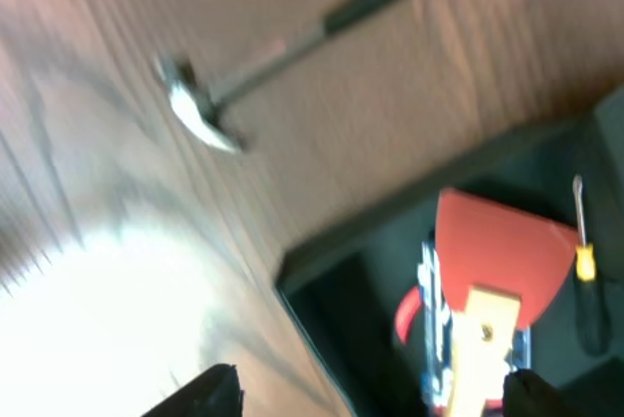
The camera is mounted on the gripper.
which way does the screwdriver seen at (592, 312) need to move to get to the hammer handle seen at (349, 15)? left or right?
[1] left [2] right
[1]
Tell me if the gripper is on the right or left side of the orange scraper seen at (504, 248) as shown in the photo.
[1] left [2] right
[1]
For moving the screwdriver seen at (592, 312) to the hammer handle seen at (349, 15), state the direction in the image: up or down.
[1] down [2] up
[2]
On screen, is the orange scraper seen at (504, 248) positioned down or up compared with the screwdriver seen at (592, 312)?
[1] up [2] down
[1]
